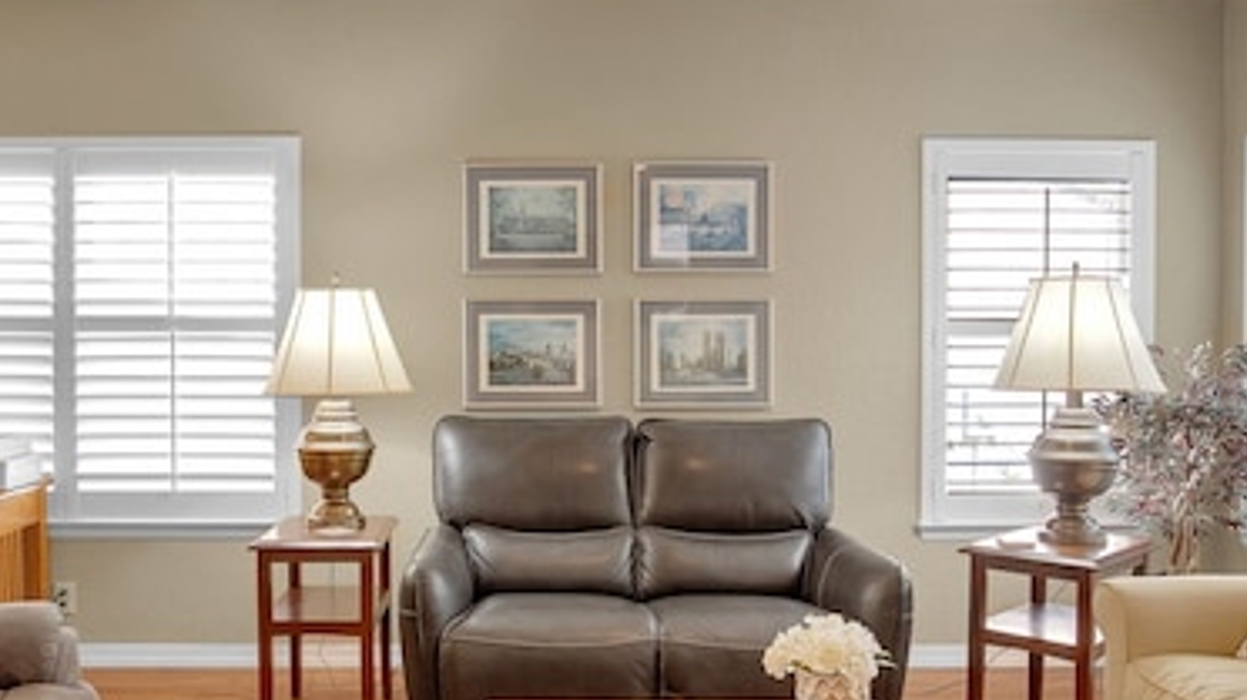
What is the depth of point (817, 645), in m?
2.52
